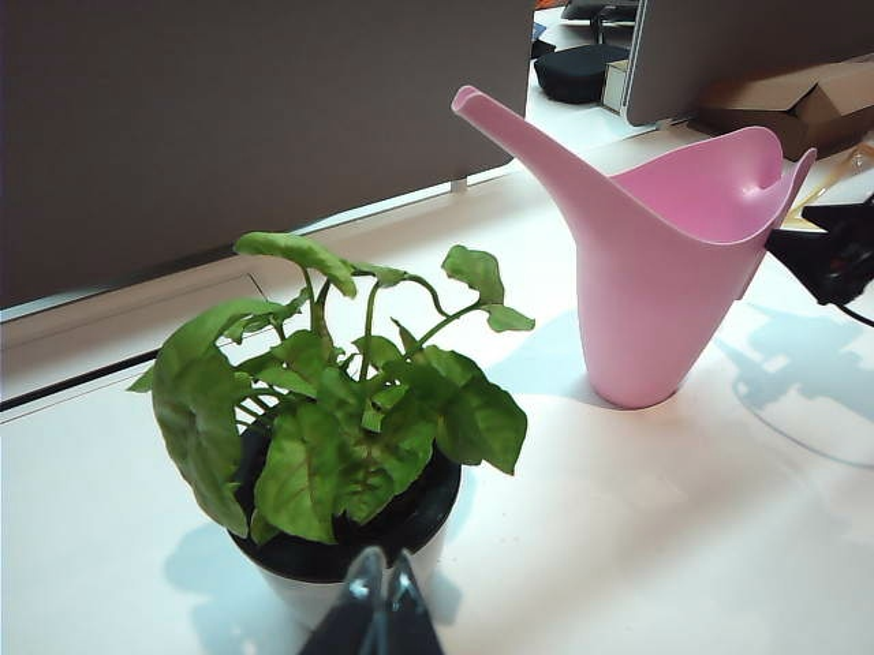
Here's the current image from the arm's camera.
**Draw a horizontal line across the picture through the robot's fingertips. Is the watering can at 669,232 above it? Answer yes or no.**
yes

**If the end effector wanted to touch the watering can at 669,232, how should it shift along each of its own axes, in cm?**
14.9cm to the right, 6.0cm down, 31.8cm forward

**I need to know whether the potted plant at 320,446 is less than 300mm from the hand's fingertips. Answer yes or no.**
yes

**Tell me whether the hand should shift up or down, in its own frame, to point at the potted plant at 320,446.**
down

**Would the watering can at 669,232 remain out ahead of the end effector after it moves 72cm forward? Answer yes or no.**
no

